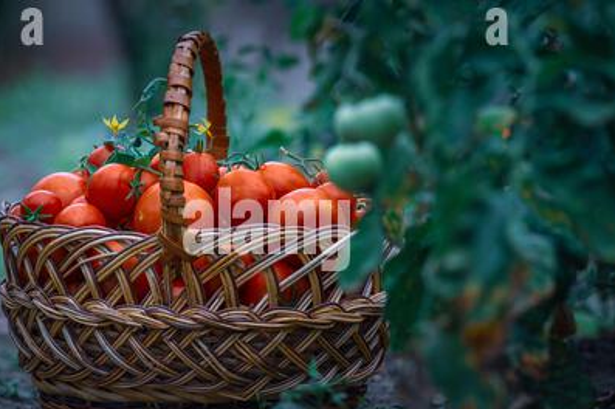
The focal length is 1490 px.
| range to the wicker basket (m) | 1.36 |
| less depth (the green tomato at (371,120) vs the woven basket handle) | green tomato |
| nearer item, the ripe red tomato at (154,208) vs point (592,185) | point (592,185) |
